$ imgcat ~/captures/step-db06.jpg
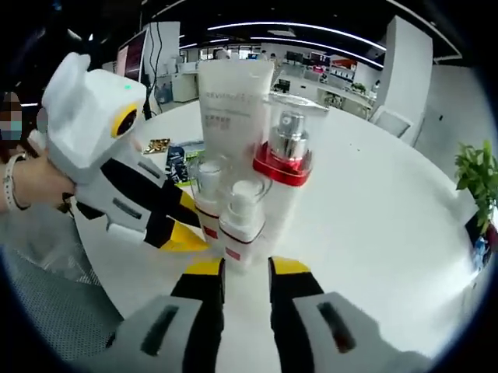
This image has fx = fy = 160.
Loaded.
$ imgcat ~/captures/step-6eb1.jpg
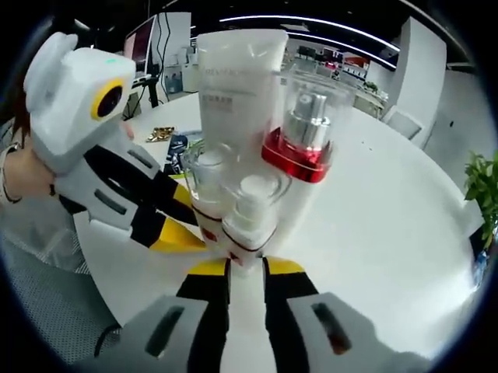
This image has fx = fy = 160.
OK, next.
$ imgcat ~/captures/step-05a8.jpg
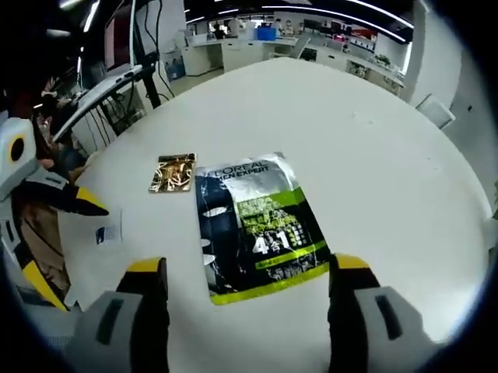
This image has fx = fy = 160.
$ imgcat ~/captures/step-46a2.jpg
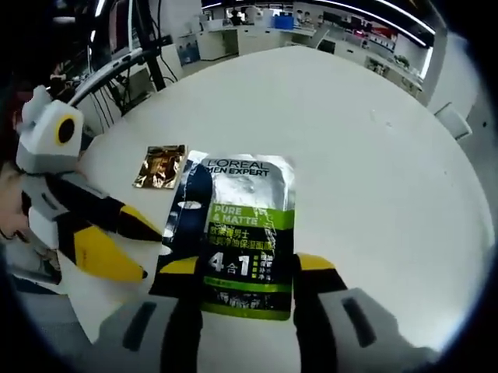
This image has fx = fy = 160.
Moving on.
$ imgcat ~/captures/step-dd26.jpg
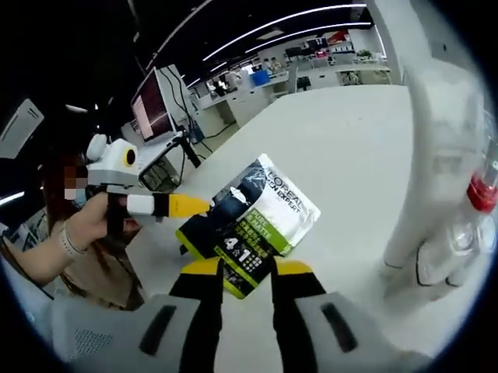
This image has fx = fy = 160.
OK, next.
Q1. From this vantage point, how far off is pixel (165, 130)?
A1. Along the camera's viewing axis, pixel (165, 130) is 462 millimetres out.

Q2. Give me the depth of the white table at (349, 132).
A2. The white table at (349, 132) lies at roughly 331 millimetres from the camera.

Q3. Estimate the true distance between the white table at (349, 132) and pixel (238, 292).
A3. The distance of the white table at (349, 132) from pixel (238, 292) is about 404 millimetres.

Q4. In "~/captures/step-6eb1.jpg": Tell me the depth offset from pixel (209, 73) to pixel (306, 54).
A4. Depth-wise, pixel (306, 54) exceeds pixel (209, 73) by 3178 millimetres.

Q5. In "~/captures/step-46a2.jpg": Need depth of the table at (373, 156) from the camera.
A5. In camera coordinates, the table at (373, 156) has a depth of 174 millimetres.

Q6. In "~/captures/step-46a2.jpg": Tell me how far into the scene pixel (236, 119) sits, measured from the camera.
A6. The range from the camera to pixel (236, 119) is 218 millimetres.

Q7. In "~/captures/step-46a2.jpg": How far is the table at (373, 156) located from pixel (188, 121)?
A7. The Euclidean distance from the table at (373, 156) to pixel (188, 121) measures 276 millimetres.

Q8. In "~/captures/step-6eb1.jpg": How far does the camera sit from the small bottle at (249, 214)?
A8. The image puts the small bottle at (249, 214) at a depth of 78 millimetres.

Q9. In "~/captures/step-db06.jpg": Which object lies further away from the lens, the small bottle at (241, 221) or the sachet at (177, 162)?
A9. Between the small bottle at (241, 221) and the sachet at (177, 162), the one lying at greater depth is the sachet.

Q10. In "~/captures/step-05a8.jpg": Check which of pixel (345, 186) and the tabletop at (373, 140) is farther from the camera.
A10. Of pixel (345, 186) and the tabletop at (373, 140), the one with the larger depth is the tabletop at (373, 140).

